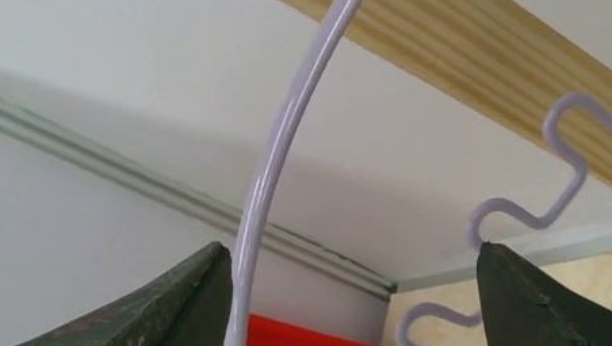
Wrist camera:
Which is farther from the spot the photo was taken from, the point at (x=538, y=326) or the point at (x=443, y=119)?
My answer is the point at (x=443, y=119).
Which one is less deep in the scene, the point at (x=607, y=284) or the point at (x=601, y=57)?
I'd say the point at (x=601, y=57).
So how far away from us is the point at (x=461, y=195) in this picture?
Approximately 68.6 centimetres.
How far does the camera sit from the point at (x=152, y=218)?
Somewhere near 86.0 centimetres.
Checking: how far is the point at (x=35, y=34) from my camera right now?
64.0 centimetres from the camera.
